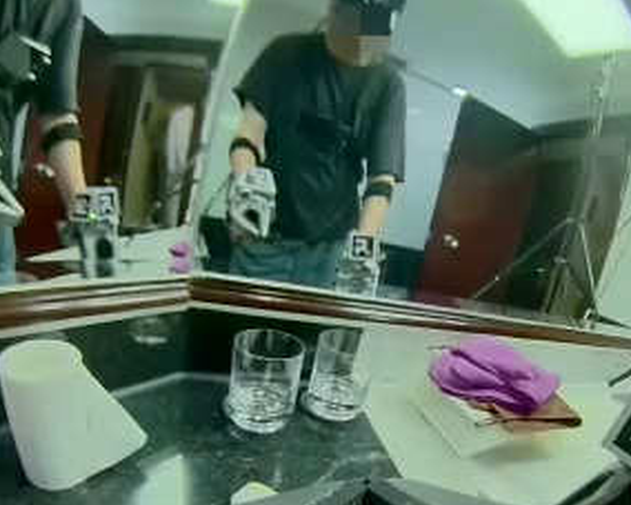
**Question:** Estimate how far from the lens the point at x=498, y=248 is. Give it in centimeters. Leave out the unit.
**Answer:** 205.6

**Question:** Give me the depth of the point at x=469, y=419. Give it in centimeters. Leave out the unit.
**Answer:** 32.6

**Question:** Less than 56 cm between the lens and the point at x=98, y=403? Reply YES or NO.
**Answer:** YES

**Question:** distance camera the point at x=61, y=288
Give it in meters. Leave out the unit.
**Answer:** 0.285

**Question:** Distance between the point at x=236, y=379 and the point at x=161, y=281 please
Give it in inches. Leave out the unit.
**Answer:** 5.6

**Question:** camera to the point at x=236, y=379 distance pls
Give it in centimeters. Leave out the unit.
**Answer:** 32.9

